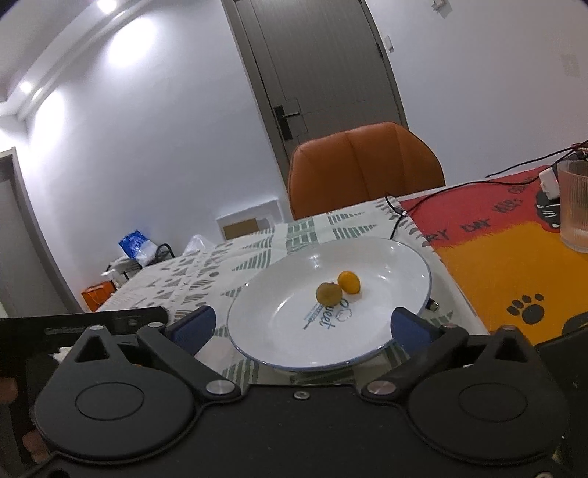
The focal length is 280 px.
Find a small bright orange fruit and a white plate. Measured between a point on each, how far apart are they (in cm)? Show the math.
Small bright orange fruit: pixel (350, 282), depth ≈ 29.8 cm
White plate: pixel (276, 322), depth ≈ 29.6 cm
Gap across the image ≈ 9.3 cm
Depth gap = 29.8 − 29.6 = 0.2 cm
Straight-line distance = √(gap across the image² + depth gap²) = √(9.3² + 0.2²) = 9.3 cm
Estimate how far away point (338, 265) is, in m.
0.34
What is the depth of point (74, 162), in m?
1.72
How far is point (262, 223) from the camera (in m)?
1.88
